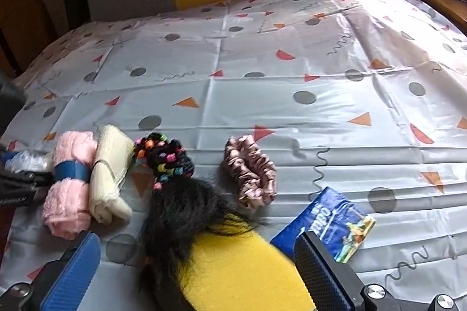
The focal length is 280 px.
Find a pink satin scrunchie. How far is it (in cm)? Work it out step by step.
Pixel: (250, 175)
Endpoints: (233, 178), (271, 161)
Size in pixels = √((271 - 233)² + (178 - 161)²) = 42 px
Physical size ≈ 3.8 cm
Distance = focal length · physical size / size in pixels = 280 · 3.8 / 42 = 25.3 cm
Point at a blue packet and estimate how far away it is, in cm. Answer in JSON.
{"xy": [324, 225], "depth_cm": 18.2}
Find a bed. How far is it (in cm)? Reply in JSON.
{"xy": [288, 94], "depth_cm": 33.7}
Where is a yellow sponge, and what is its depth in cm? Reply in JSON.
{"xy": [243, 297], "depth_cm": 15.7}
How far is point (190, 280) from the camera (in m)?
0.172
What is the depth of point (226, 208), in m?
0.200
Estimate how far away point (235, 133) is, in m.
0.305
